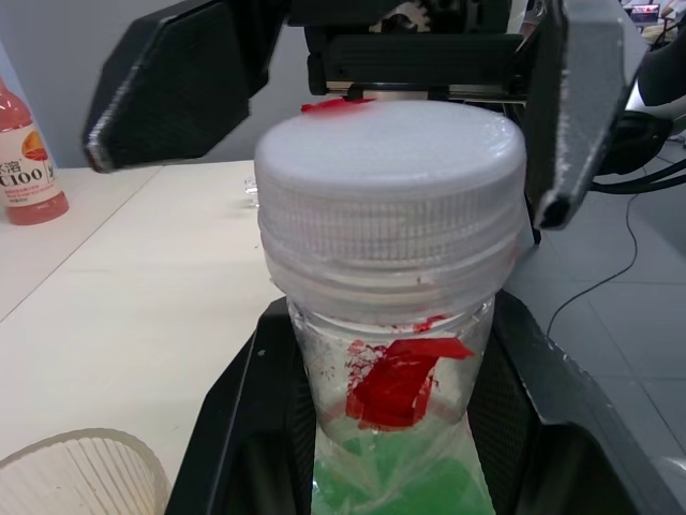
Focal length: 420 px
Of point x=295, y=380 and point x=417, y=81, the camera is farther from point x=417, y=81.
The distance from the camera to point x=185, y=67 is 7 cm.
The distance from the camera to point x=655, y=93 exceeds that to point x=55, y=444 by 11 cm.
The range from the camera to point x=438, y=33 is 10 cm.
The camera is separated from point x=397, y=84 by 11 cm.
